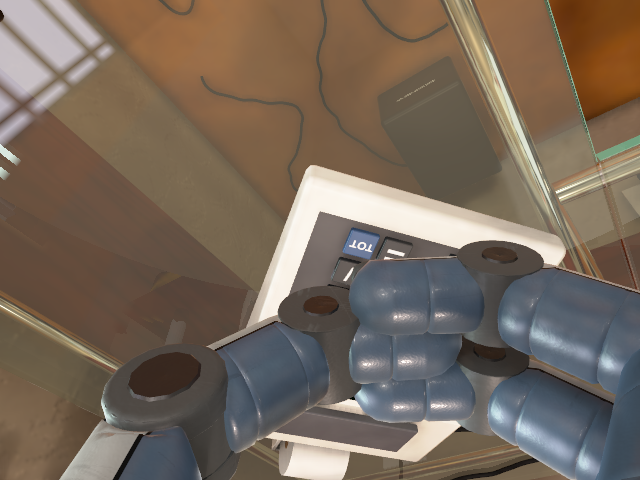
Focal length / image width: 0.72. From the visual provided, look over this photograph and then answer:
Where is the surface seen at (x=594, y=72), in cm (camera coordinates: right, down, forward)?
(60.4, -36.8, 103.0)

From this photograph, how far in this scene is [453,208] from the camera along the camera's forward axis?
12.94 inches

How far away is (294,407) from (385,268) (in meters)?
0.031

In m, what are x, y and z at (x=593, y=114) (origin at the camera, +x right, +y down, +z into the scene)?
(0.642, -0.294, 1.099)

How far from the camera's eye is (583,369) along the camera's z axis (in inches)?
3.03

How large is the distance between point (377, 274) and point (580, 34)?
1.119 meters

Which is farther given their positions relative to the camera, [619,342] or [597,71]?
[597,71]

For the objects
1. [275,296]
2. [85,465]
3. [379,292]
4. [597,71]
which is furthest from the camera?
[597,71]

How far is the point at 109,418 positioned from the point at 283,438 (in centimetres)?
39.4

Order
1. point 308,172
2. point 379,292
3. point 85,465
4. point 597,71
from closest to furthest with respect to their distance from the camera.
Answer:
point 85,465 < point 379,292 < point 308,172 < point 597,71

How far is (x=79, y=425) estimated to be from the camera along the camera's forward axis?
610mm

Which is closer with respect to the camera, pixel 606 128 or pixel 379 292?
pixel 379 292

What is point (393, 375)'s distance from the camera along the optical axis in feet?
0.318

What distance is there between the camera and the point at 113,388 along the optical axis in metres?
0.077

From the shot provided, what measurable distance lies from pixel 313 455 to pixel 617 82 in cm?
105.5

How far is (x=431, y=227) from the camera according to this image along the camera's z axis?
322 mm

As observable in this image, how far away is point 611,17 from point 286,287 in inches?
39.12

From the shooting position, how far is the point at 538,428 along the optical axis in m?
0.088

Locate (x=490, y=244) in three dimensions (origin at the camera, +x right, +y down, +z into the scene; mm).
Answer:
(35, 1, 97)

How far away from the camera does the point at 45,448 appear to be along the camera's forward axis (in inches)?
22.19

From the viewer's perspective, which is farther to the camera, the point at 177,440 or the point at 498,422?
the point at 498,422

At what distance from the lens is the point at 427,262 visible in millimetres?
92
